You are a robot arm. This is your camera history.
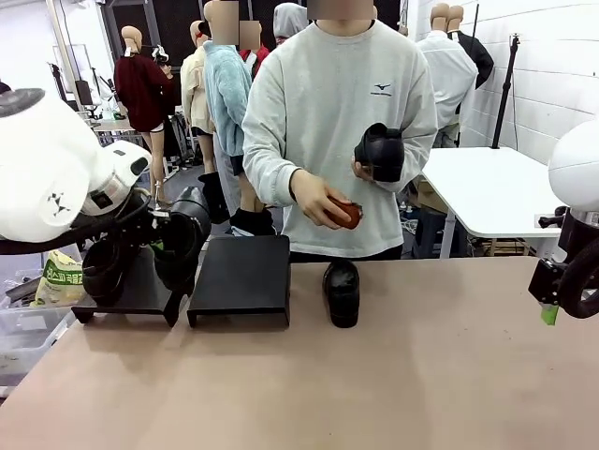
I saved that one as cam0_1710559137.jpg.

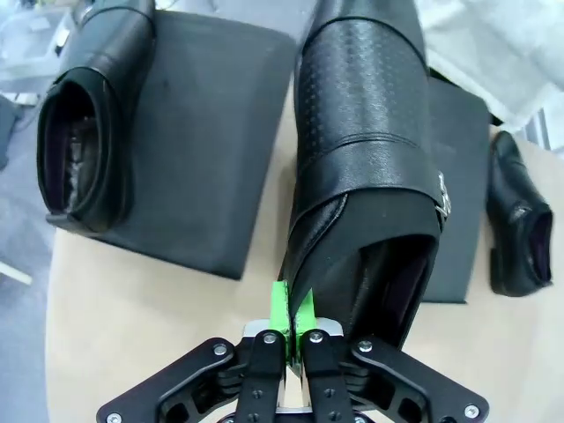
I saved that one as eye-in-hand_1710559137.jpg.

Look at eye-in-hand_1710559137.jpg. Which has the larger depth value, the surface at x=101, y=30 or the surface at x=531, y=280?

The surface at x=531, y=280

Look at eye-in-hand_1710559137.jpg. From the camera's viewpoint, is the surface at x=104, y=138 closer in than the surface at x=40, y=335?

Yep

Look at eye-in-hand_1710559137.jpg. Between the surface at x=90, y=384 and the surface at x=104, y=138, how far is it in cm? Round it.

31 cm

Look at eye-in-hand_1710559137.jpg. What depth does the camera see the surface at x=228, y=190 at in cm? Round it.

29 cm

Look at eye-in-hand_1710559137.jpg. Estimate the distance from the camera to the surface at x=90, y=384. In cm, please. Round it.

31 cm

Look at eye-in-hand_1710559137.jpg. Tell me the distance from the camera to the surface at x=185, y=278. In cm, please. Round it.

35 cm

